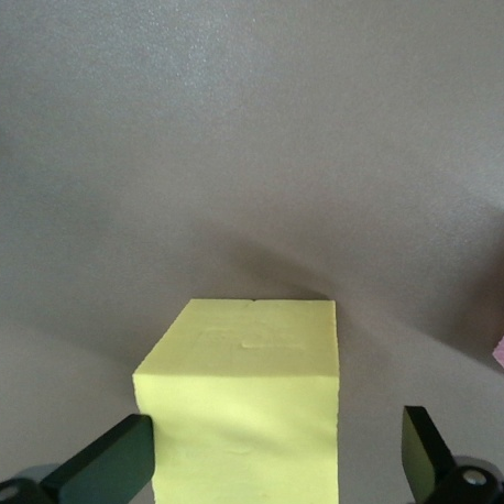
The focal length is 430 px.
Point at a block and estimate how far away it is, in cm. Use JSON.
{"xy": [238, 385], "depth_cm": 12.6}
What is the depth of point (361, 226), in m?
0.175
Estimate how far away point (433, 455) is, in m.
0.117
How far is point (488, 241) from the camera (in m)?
0.177
